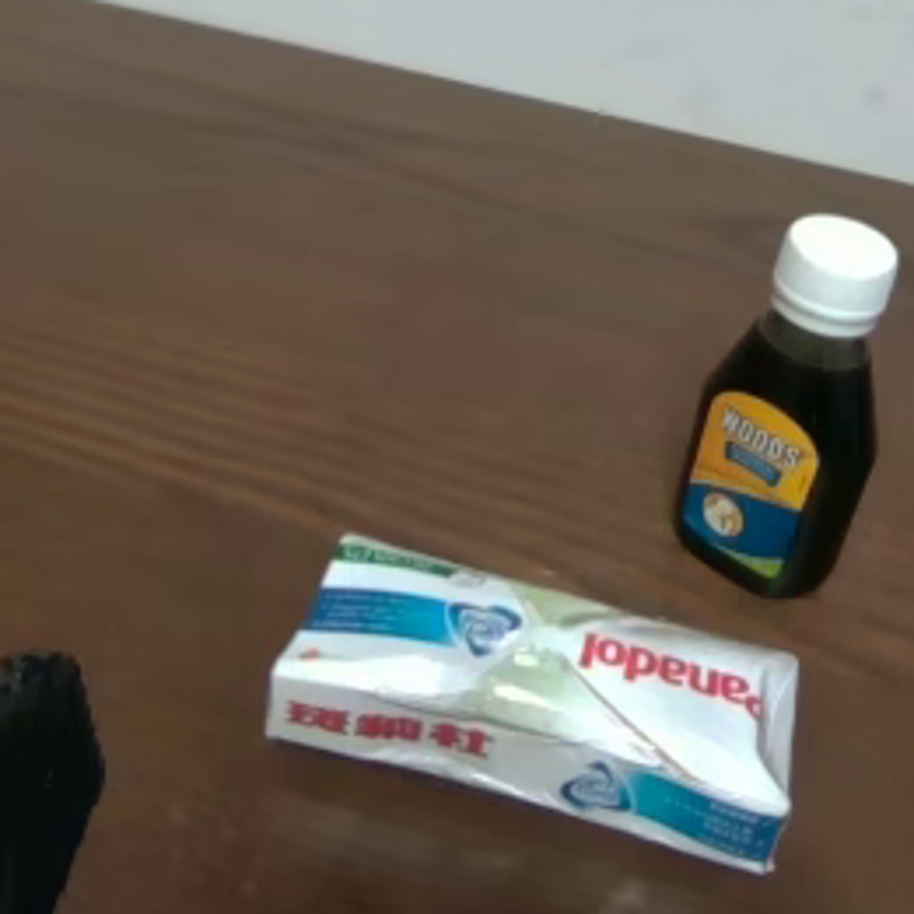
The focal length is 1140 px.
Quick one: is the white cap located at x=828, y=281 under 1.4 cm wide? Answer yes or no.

no

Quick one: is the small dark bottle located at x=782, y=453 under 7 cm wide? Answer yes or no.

yes

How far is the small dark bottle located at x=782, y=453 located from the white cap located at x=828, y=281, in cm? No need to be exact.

The straight-line distance between the small dark bottle located at x=782, y=453 and the white cap located at x=828, y=281 is 5 cm.

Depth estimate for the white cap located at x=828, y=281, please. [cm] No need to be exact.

In camera coordinates, the white cap located at x=828, y=281 has a depth of 29 cm.

